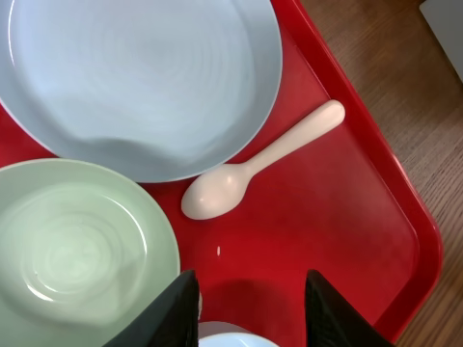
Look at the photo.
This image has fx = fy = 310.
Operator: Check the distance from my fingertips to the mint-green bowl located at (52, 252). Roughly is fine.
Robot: 159 millimeters
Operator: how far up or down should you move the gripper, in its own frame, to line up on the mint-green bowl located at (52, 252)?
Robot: down 56 millimeters
